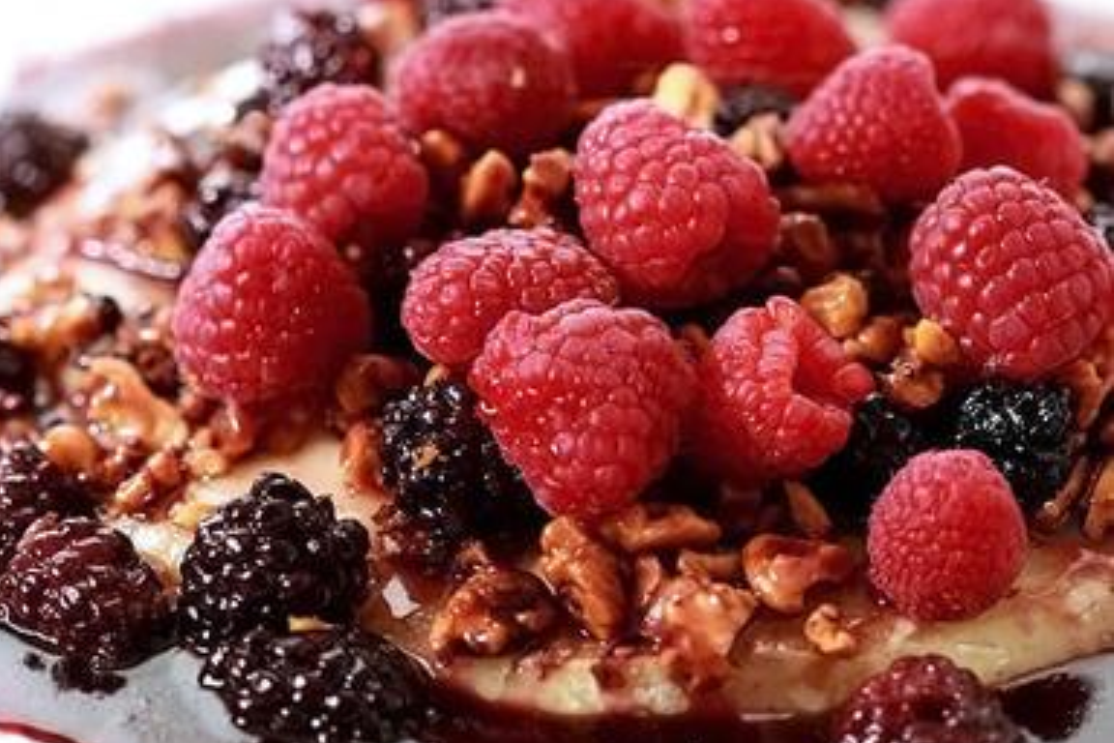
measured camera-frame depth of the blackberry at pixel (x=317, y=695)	37.7 cm.
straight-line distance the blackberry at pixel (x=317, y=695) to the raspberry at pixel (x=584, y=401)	3.6 cm.
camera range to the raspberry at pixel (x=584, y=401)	38.2 cm.
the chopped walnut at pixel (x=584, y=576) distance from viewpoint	38.5 cm.
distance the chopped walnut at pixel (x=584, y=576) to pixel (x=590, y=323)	2.3 cm.
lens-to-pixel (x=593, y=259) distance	40.1 cm.
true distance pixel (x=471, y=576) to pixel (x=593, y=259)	3.3 cm.
